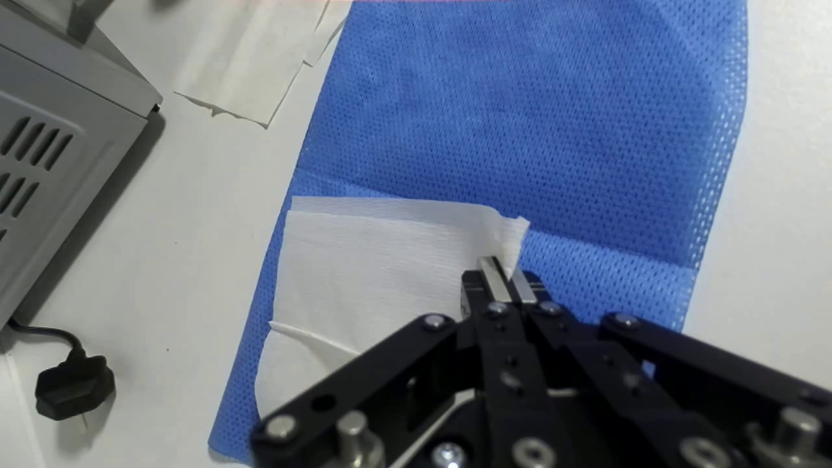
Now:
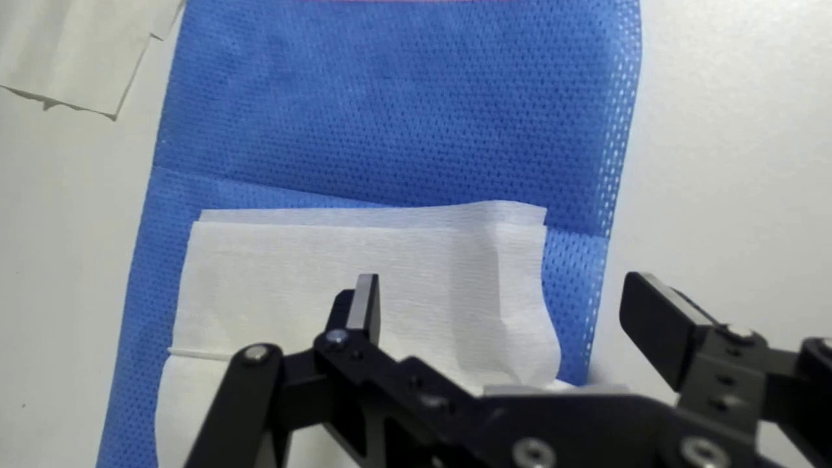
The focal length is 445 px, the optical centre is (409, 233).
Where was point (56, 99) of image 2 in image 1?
[222, 108]
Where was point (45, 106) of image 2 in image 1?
[213, 113]
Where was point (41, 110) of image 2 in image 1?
[209, 116]
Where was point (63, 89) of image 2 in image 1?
[229, 100]
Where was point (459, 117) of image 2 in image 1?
[565, 149]
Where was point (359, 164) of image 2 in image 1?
[469, 182]
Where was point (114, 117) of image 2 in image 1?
[266, 126]
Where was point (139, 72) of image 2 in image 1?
[292, 91]
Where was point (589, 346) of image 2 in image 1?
hidden
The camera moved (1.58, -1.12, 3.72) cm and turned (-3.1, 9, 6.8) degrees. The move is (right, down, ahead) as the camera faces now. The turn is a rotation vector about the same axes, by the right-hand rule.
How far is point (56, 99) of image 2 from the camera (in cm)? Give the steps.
Same point in image 1: (222, 108)
Lens distortion: small
Corrected for the turn = (222, 108) rotated by (3.1, -9, -6.8) degrees = (112, 99)
Parallax in x = 112 − 56 = 56 px
Pixels from centre = 112 − 409 = -297 px
Depth = (focal length × move right − pixels from centre × move ahead) ÷ parallax = (445 × 1.58 − (-297) × 3.72) ÷ 56 = (703.1 − (-1104.84)) ÷ 56 = 1807.94 ÷ 56 = 32.3 cm
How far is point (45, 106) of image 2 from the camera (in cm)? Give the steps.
Same point in image 1: (213, 113)
Lens distortion: small
Corrected for the turn = (213, 113) rotated by (3.1, -9, -6.8) degrees = (102, 106)
Parallax in x = 102 − 45 = 57 px
Pixels from centre = 102 − 409 = -307 px
Depth = (focal length × move right − pixels from centre × move ahead) ÷ parallax = (445 × 1.58 − (-307) × 3.72) ÷ 57 = (703.1 − (-1142.04)) ÷ 57 = 1845.14 ÷ 57 = 32.4 cm
